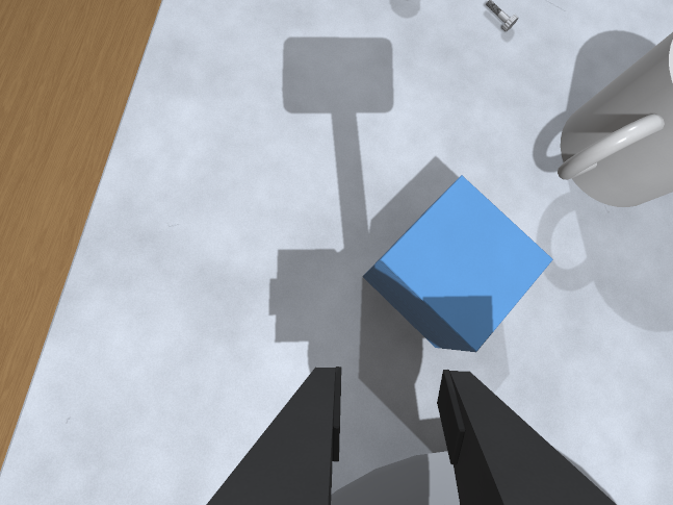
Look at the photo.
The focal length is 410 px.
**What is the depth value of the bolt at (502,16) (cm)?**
29.4 cm

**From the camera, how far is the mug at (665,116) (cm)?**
20.5 cm

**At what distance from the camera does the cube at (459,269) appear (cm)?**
19.7 cm

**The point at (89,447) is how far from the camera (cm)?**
22.7 cm

